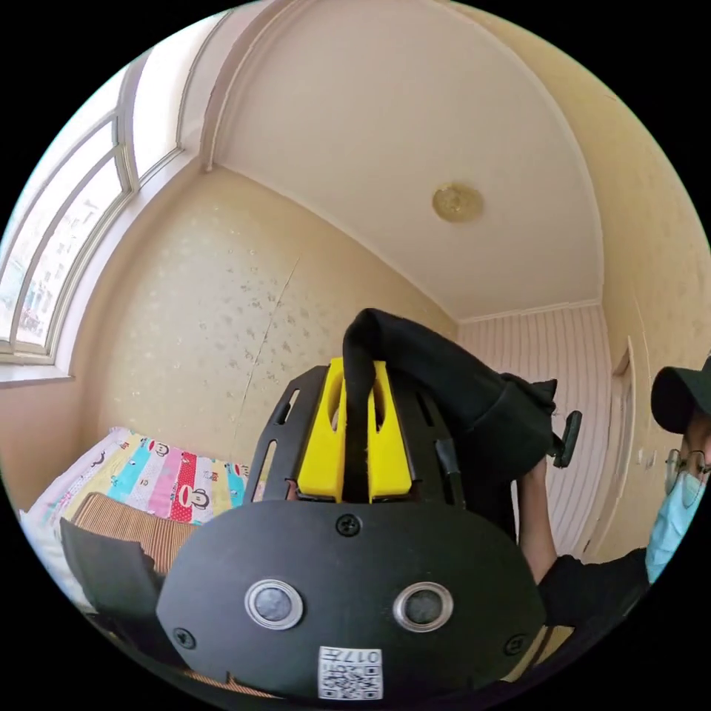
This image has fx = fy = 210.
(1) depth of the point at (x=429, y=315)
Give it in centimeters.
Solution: Approximately 285.6 centimeters.
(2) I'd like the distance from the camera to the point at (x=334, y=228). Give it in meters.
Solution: Approximately 2.045 meters.
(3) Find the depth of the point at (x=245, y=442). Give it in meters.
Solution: Approximately 1.490 meters.
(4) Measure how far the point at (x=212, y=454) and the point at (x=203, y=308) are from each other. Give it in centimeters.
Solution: Approximately 114.7 centimeters.
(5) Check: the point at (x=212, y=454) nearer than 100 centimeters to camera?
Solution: No.
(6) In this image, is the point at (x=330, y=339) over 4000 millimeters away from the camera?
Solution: No.
